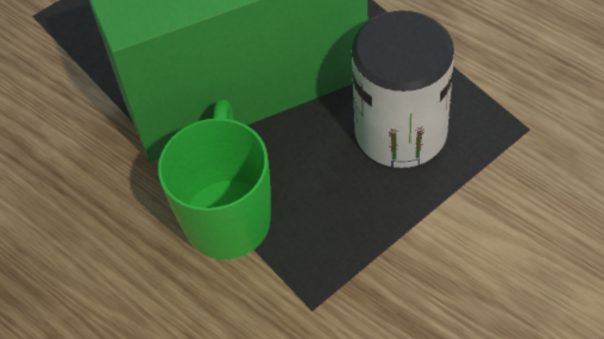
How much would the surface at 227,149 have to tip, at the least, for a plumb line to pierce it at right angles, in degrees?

About 87°

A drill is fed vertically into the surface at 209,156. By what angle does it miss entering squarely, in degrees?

About 86°

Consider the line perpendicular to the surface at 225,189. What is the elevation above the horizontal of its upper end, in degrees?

About 90°

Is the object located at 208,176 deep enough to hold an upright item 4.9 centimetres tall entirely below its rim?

Yep

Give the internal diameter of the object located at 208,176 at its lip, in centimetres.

About 7.1 centimetres

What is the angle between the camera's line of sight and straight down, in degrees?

About 32°

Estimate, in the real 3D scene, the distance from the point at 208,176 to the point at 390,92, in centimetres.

About 16.2 centimetres

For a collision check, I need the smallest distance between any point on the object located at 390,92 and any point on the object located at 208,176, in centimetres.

About 8.0 centimetres

